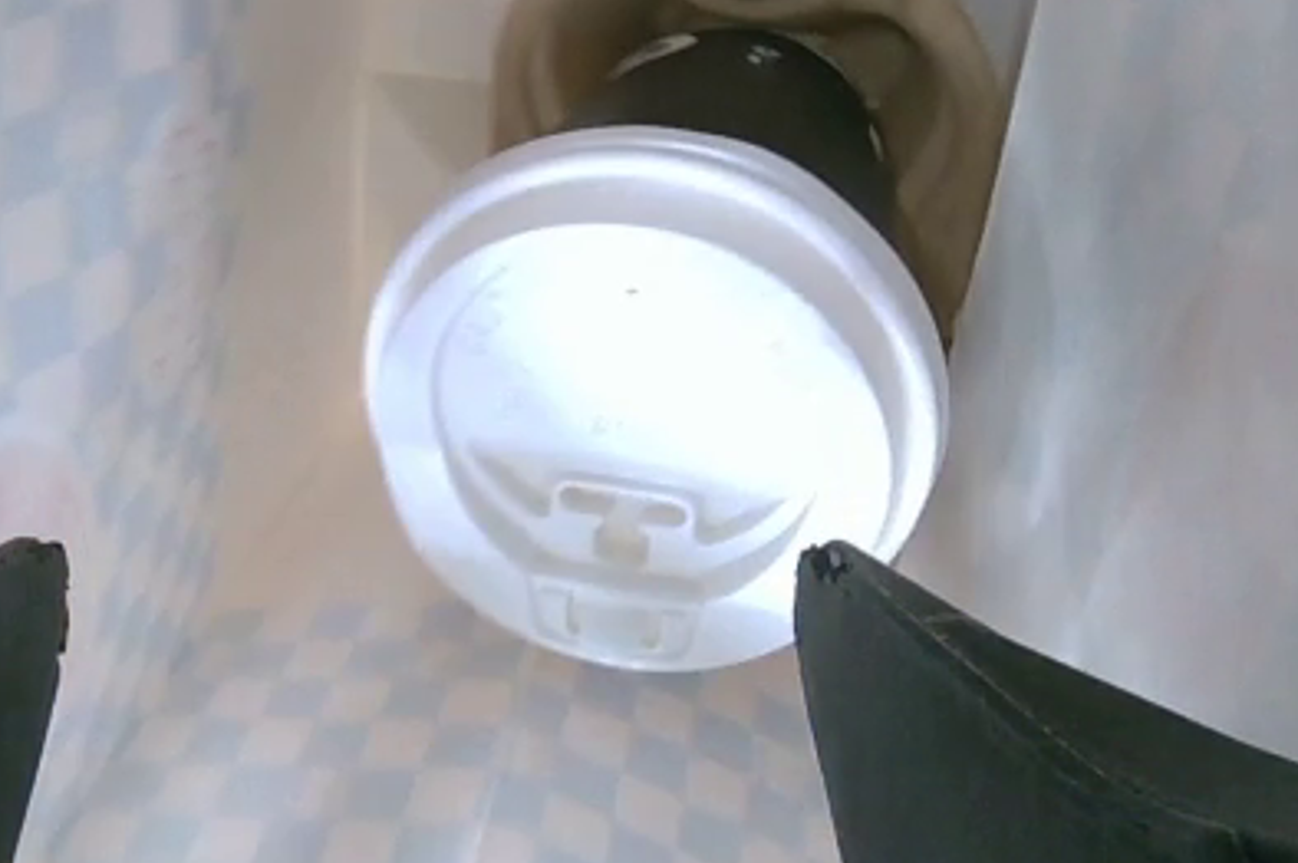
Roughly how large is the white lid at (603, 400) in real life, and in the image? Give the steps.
Physical size ~ 9.1 cm
Endpoints: (367, 400), (943, 400)
Size in the image = 943 - 367 = 576 px
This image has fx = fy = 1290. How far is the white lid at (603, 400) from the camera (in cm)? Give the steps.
Depth = focal length * physical size / size in the image = 1290 * 9.1 / 576 = 20.4 cm
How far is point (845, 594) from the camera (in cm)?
13.1
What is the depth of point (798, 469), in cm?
19.0
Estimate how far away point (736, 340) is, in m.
0.18
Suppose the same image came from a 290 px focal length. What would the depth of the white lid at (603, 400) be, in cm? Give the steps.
Depth = focal length * physical size / size in the image = 290 * 9.1 / 576 = 4.6 cm
